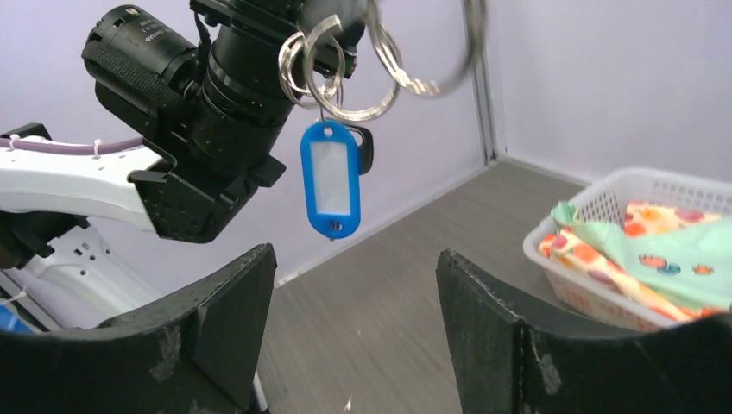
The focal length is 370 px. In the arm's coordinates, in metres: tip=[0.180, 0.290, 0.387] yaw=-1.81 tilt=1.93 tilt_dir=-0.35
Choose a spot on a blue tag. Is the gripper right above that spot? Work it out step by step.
Blue tag: pixel (329, 147)
Where the gripper would land: (353, 256)
Gap right in the picture ≈ 0.004 m
Gap up in the picture ≈ 0.005 m
Picture right, in the arm's axes = (cos(yaw), sin(yaw)) = (cos(-1.81), sin(-1.81)) = (-0.237, -0.972)
Picture up, in the arm's axes = (-sin(yaw), cos(yaw)) = (0.972, -0.237)
Move = gap right × picture right + gap up × picture up = 0.004 × (-0.237, -0.972) + 0.005 × (0.972, -0.237) = (0.004, -0.005) m
New position = tip + move = (0.180, 0.290) + (0.004, -0.005) = (0.184, 0.285) m
Length of the move = √(0.004² + (-0.005)²) = 0.006 m
Lined up (within 0.02 m)? 0.006 < 0.02, so yes
